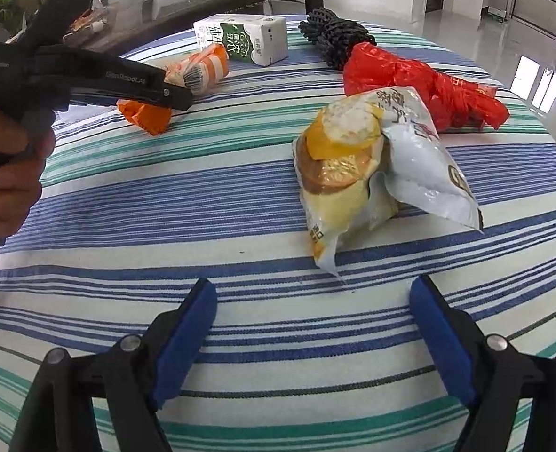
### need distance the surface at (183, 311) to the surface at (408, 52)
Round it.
14 inches

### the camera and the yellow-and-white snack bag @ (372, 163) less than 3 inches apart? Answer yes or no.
no

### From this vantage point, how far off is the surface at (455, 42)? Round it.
63 inches

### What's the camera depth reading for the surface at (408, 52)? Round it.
11 inches

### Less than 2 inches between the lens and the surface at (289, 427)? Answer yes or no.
no

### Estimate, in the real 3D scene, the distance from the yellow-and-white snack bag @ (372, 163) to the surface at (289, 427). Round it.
4 inches

